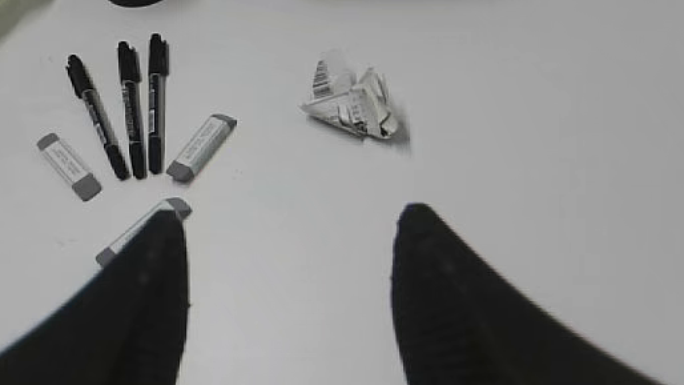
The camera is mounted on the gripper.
To be level with the pen at x=80, y=81, the gripper must still advance thirty-six centimetres.
With the gripper as reference, the pen at x=80, y=81 sits to the left.
